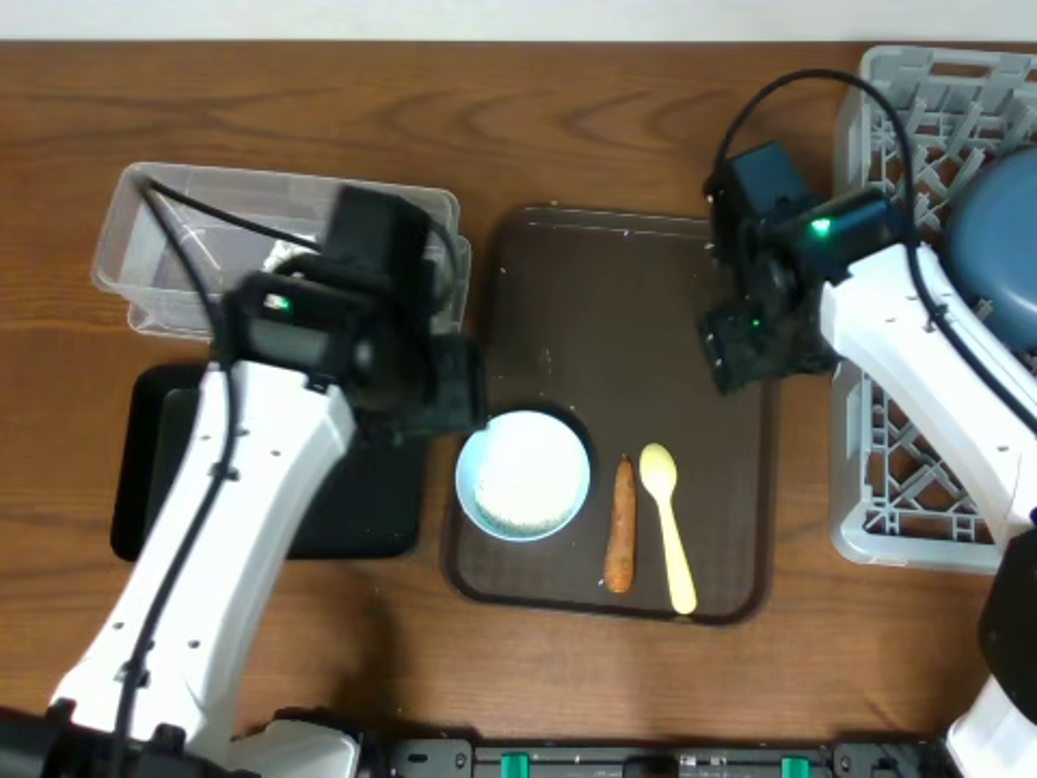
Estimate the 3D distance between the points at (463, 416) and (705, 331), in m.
0.214
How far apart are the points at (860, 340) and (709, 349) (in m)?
0.224
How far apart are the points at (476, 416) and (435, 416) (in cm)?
3.1
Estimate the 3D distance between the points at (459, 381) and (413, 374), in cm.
4.8
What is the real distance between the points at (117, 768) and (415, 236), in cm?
32.1
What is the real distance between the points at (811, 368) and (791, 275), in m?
0.185
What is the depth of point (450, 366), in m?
0.671
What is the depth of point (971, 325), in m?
0.518
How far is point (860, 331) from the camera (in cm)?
54.5
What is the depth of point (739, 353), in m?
0.744
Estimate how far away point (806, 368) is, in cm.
74.7
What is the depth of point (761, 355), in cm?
73.9
